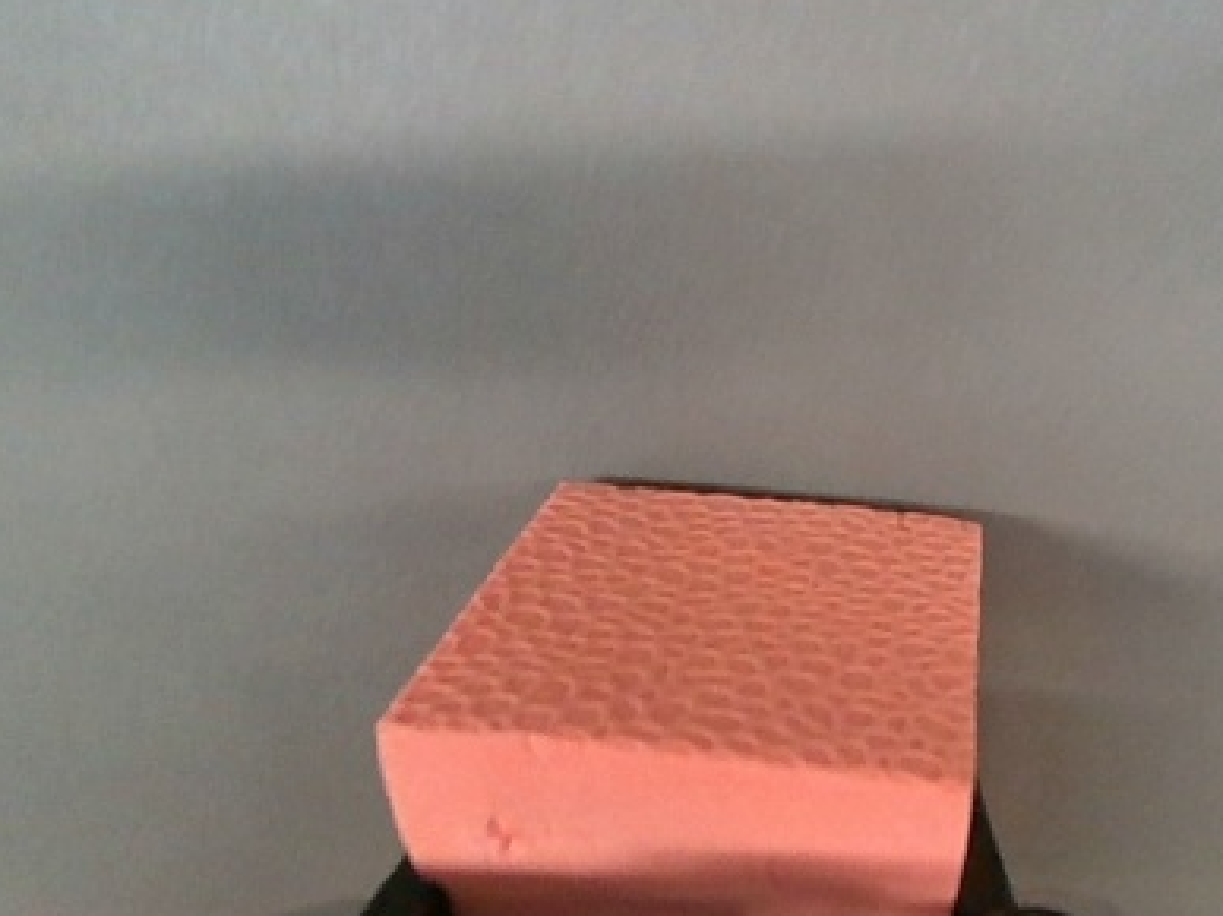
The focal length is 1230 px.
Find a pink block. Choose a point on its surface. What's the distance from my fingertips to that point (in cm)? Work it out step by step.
Where the fingertips would meet: pixel (716, 819), depth ≈ 16.4 cm
Pink block: pixel (681, 747), depth ≈ 11.2 cm
Forward = object depth - fingertip depth = 11.2 - 16.4 = -5.2 cm
Right of the fingertips ≈ 0.0 cm
Down from the fingertips ≈ -2.6 cm
Straight-line distance = sqrt(forward^2 + right^2 + down^2) = sqrt((-5.2)^2 + 0.0^2 + (-2.6)^2) = 5.8 cm
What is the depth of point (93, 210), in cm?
17.9
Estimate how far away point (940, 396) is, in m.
0.17
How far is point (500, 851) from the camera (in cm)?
11.8
